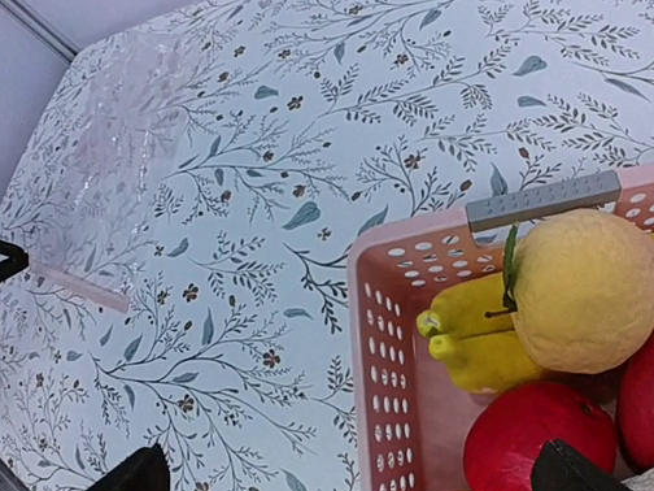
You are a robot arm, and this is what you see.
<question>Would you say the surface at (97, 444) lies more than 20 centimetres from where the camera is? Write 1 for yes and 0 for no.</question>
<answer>1</answer>
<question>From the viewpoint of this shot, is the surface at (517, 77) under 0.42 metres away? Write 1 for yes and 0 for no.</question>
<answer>1</answer>
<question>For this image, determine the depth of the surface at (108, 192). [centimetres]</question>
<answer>49.1 centimetres</answer>
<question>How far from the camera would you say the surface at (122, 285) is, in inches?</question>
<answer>16.4 inches</answer>
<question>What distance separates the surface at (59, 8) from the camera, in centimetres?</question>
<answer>66.3 centimetres</answer>
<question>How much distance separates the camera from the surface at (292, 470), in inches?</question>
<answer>11.0 inches</answer>
